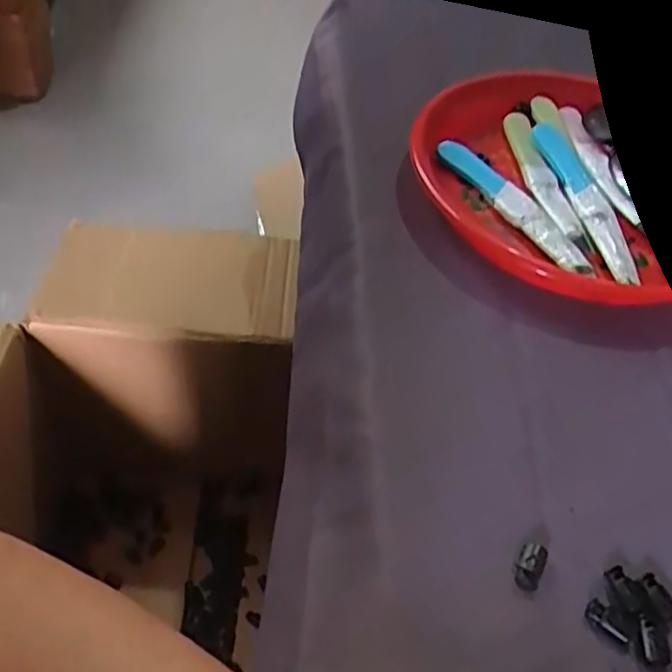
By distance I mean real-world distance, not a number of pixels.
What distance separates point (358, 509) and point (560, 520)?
0.099 metres

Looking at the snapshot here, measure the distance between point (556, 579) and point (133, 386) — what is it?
52.9cm

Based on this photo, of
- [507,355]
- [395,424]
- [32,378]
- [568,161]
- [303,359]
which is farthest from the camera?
[32,378]

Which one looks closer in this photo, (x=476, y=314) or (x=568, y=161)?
(x=476, y=314)

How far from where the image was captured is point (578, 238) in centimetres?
45.9

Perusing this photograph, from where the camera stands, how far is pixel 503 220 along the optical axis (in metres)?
0.470

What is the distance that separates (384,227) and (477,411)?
14.7cm

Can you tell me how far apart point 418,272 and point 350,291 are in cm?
4.5

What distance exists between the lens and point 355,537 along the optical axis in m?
0.327

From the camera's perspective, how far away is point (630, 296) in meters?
0.430

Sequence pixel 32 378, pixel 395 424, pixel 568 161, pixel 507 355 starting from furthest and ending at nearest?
pixel 32 378 > pixel 568 161 > pixel 507 355 > pixel 395 424

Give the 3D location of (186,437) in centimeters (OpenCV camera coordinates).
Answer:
(-17.9, 12.1, 81.1)

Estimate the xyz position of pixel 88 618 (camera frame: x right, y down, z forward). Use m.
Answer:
(-0.090, 0.103, 0.247)

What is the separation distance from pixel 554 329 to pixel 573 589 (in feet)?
0.546

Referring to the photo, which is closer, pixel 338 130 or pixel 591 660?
pixel 591 660

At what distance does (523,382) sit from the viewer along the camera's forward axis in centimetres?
39.2

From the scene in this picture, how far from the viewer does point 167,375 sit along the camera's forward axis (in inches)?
28.37

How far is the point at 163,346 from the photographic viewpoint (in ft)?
2.230

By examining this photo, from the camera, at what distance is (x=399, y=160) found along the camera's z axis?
0.514 meters

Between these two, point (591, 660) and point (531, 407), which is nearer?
point (591, 660)

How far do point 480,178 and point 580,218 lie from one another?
0.255 ft

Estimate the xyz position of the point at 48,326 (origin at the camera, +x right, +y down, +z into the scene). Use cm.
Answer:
(-28.0, -0.9, 66.0)

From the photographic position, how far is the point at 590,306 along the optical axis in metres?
0.425
